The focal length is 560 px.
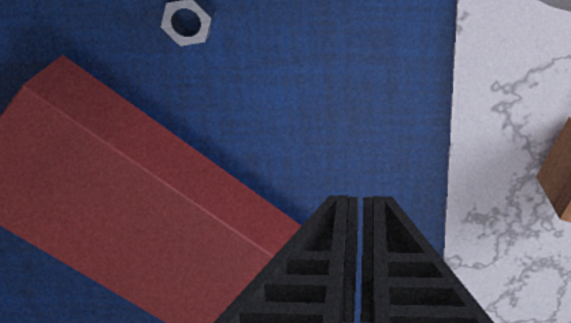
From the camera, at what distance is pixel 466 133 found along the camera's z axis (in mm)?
267

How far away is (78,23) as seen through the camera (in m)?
0.263

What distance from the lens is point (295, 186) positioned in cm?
29.6

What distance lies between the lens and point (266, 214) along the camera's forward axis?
0.961 feet

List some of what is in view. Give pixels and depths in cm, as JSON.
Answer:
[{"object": "nut", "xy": [182, 32], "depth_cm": 25.3}, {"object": "box", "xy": [121, 199], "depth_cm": 26.4}]

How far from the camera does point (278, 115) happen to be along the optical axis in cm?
27.6
